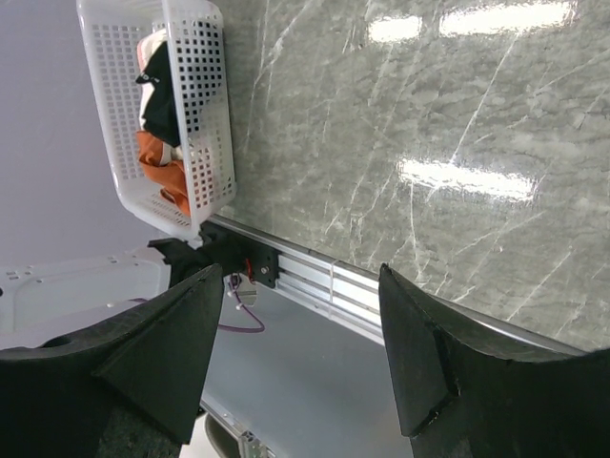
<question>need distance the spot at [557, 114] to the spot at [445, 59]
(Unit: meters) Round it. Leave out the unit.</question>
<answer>0.10</answer>
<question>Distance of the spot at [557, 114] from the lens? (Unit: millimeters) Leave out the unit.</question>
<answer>291</answer>
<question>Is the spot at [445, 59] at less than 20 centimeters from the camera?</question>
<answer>no</answer>
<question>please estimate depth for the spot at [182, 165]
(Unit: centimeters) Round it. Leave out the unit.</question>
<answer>53</answer>
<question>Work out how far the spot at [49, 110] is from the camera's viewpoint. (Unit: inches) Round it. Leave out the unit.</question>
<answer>25</answer>
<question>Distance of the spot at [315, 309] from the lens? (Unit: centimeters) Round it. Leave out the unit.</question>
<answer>56</answer>
